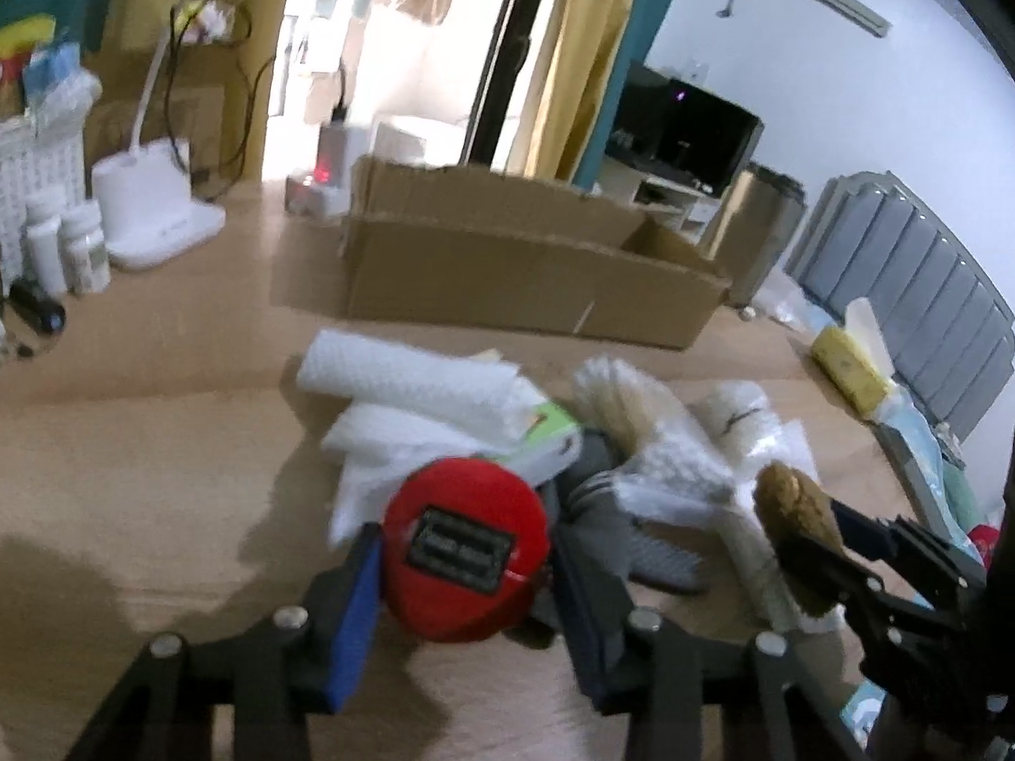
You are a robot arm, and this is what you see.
1. Looking at this picture, how long is the black label at (453, 547) in centimeters? Round it. Spell it out.
two centimetres
2. Which sits further from the lens, the black label at (453, 547) or the cardboard box at (457, 243)?
the cardboard box
3. How far off is the cardboard box at (457, 243) from the black label at (453, 547) in centimeters? Round it. Spell it out.
sixteen centimetres
